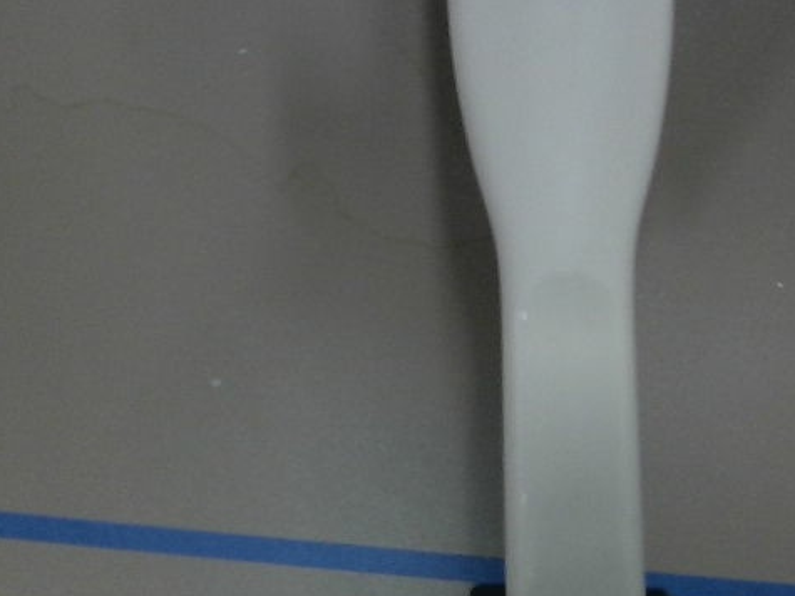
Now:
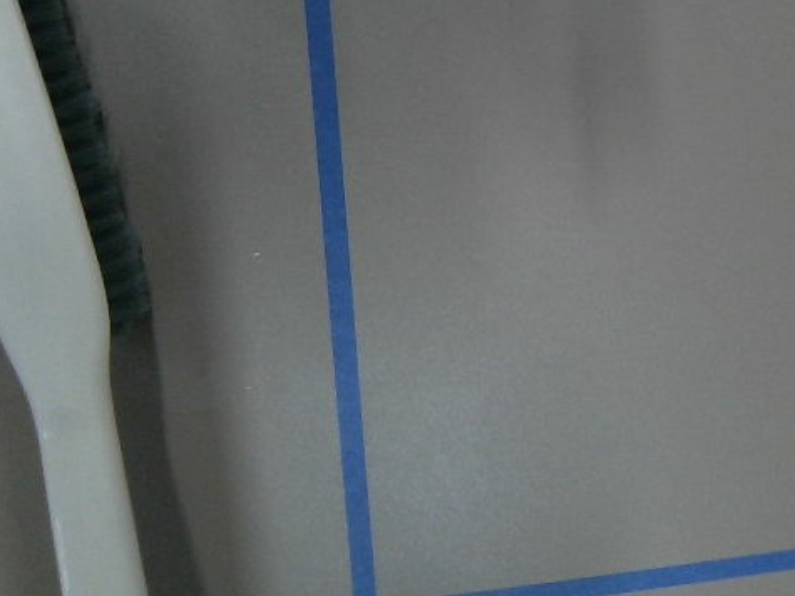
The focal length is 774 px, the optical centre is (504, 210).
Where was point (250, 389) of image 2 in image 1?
[782, 286]
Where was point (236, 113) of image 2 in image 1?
out of view
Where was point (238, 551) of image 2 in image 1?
[707, 487]
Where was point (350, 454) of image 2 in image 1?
out of view
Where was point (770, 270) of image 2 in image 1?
out of view
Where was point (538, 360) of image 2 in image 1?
out of view
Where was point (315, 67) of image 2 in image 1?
out of view
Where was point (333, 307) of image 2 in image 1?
out of view
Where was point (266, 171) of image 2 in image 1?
out of view
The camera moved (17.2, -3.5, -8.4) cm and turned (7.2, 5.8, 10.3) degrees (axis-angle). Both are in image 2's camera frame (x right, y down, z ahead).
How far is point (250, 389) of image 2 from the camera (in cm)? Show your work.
Same point in image 1: (782, 286)
Lens distortion: small
Corrected for the turn = (782, 286) rotated by (-7.2, -5.8, -10.3) degrees = (718, 338)
Shift in x = 718 − 250 = 468 px
Pixels from centre = 718 − 504 = 214 px
Depth = (focal length × move right − pixels from centre × move ahead) / shift = (774 × 17.2 − 214 × (-8.4)) / 468 = (13312.8 − (-1797.6)) / 468 = 15110.4 / 468 = 32.3 cm
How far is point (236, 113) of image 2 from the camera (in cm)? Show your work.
Same point in image 1: out of view, so can't triangulate
Estimated depth ≈ 31.0 cm
